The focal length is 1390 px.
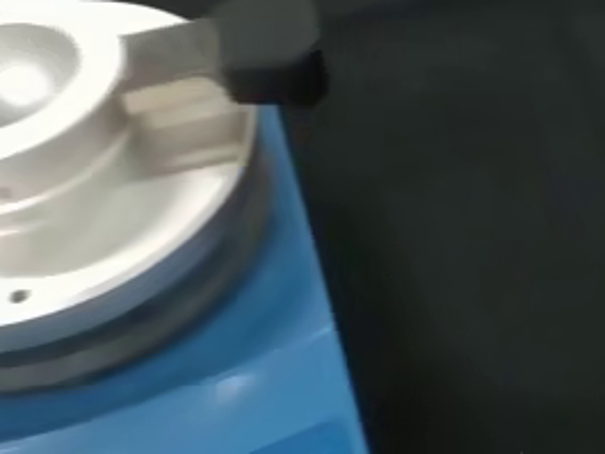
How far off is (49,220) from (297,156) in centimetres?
16.5

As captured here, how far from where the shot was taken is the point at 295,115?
1.831 ft

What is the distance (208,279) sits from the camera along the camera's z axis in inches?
15.94

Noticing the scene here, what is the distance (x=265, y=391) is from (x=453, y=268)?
12.3cm

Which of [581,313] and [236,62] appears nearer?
[236,62]

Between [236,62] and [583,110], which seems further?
[583,110]

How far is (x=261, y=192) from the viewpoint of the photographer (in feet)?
1.404

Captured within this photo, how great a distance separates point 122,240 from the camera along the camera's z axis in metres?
0.394

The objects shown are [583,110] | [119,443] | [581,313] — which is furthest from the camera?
[583,110]

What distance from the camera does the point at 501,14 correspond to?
1.920 ft

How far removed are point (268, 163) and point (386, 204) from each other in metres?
0.086

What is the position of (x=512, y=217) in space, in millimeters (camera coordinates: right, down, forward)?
(76, -3, 501)

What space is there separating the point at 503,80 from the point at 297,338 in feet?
0.658

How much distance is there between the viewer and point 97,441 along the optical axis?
1.259 ft

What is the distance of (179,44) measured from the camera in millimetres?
419

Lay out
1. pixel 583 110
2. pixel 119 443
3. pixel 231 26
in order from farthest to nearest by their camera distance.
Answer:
pixel 583 110
pixel 231 26
pixel 119 443

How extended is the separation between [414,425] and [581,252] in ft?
0.303

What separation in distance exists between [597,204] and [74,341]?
20.7cm

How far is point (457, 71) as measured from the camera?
22.16 inches

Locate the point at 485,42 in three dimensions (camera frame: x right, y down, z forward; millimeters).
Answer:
(76, -77, 573)

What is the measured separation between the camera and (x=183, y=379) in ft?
1.286

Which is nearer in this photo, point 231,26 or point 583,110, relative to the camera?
point 231,26

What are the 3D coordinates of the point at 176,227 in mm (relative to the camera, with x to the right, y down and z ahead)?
(-35, 0, 397)
